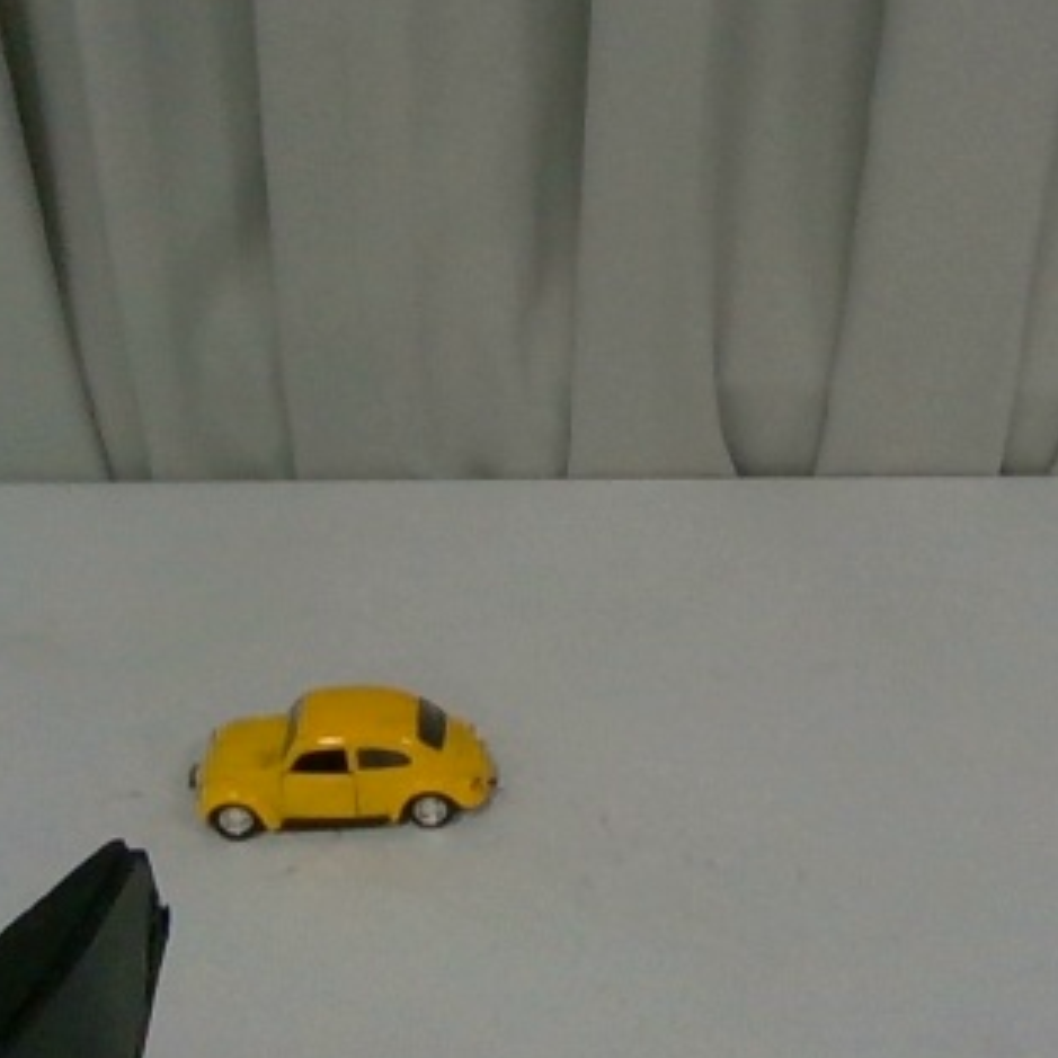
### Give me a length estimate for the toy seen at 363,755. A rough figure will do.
around 10 centimeters

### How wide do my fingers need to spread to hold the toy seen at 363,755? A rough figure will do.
I'd say 5 centimeters.

